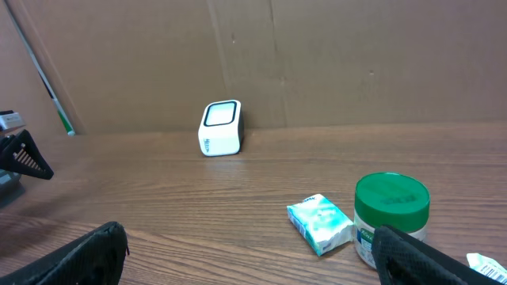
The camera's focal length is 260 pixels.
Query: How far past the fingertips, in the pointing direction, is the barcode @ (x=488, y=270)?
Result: 78 millimeters
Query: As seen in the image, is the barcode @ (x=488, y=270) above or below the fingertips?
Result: below
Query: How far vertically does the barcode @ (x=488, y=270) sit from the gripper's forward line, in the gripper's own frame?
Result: down 114 millimeters
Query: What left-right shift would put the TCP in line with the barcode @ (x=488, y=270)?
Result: right 196 millimeters
